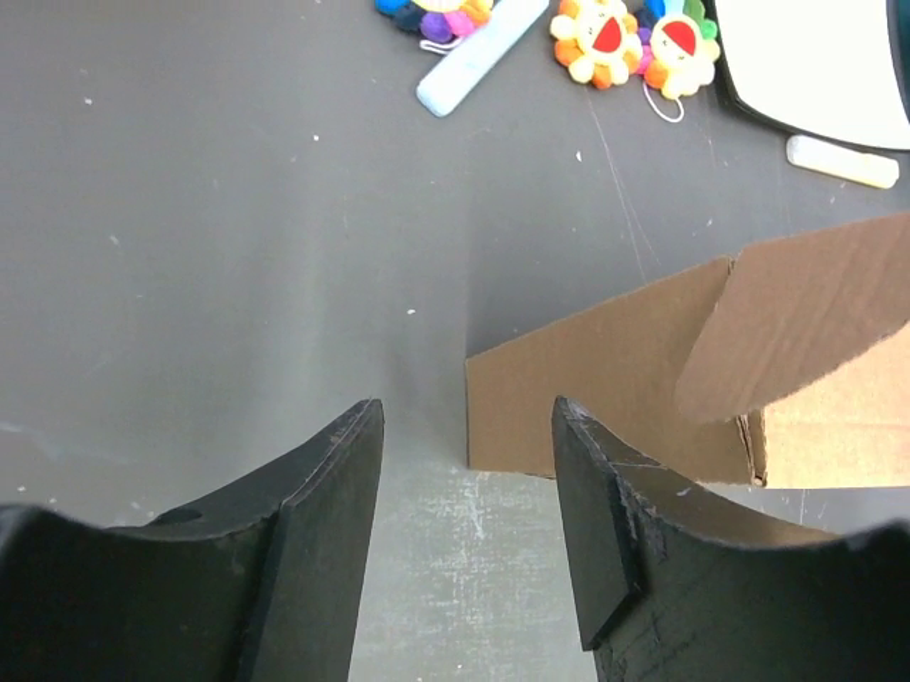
### Using the orange-and-yellow flower toy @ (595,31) as the baseline, is the box @ (757,368) closer to the camera or farther from it?
closer

### Is the gripper located right or left of the box @ (757,368) in the camera view?
left

### Name the horizontal side of the orange-and-yellow flower toy, as seen in the picture, where the gripper is.
left

